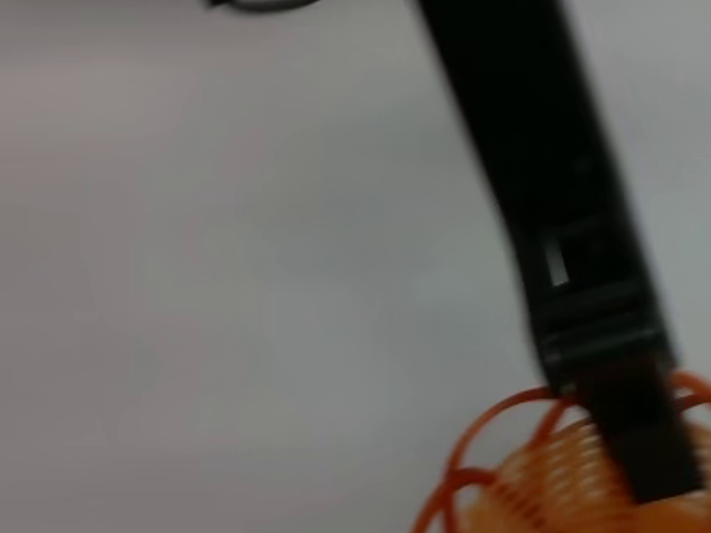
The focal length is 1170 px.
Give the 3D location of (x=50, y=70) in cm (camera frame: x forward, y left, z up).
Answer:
(52.1, 13.2, 8.5)

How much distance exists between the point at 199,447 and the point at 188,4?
0.738ft

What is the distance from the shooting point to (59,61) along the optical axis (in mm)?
524

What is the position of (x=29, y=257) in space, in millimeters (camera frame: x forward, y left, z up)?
(465, 126, 3)

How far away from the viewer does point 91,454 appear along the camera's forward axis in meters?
0.42

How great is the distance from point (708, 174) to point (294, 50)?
0.643 ft

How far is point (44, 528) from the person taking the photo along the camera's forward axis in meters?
0.40

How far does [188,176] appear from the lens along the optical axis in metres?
0.49

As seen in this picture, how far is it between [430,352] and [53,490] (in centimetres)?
14.6

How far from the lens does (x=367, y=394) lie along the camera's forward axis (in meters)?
0.44

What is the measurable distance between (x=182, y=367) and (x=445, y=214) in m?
0.13

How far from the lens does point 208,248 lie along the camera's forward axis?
0.47 m

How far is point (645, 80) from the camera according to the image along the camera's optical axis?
0.56 meters

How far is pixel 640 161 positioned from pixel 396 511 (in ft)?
0.68

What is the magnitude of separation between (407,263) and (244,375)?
3.31 inches

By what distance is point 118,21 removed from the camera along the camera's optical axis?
0.54m

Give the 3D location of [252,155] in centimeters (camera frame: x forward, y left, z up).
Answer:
(50.2, 4.4, 4.7)

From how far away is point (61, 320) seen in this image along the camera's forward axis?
1.473ft
